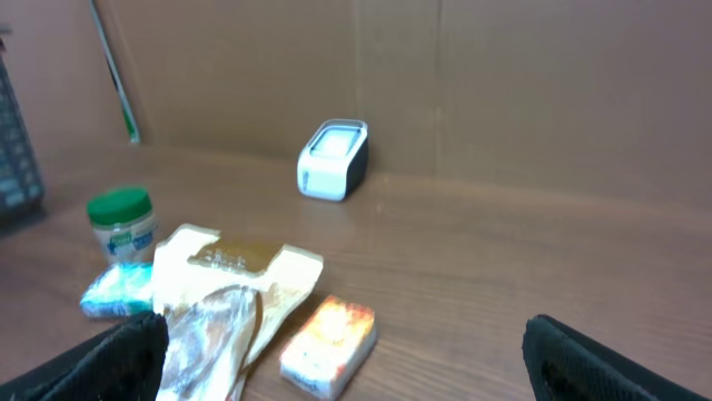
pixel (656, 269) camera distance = 38.2 centimeters
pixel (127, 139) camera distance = 102.9 centimeters
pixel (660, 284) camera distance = 36.1 centimeters
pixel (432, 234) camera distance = 47.0 centimeters
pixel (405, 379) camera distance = 28.3 centimeters
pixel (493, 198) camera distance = 55.2 centimeters
